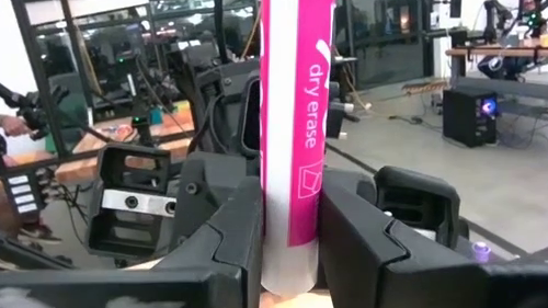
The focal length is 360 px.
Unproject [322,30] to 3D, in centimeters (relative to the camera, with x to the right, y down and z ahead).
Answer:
(1.1, -2.7, 7.6)

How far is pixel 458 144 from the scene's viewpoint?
3390mm

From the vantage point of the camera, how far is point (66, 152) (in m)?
1.578

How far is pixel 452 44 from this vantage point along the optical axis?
365.0 cm

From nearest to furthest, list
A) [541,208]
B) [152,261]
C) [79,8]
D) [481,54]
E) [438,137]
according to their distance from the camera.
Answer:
[152,261] < [541,208] < [481,54] < [438,137] < [79,8]

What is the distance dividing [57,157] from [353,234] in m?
1.771

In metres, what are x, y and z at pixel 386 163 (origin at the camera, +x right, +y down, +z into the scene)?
(0.998, 0.084, 3.224)

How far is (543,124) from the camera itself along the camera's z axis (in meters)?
3.286

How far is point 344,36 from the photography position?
194.14 inches

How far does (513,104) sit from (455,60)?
2.344ft

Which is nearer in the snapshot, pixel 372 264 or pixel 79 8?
pixel 372 264

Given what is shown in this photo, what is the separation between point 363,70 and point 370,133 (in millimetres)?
1448

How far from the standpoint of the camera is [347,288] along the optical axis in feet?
0.260

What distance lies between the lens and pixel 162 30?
183.17 inches

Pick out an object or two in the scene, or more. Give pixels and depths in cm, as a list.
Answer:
- marker [295,104]: 8.1 cm

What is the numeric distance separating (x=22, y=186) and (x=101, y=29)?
349.8 cm

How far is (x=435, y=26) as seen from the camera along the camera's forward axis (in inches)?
175.77

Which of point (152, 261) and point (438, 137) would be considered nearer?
point (152, 261)
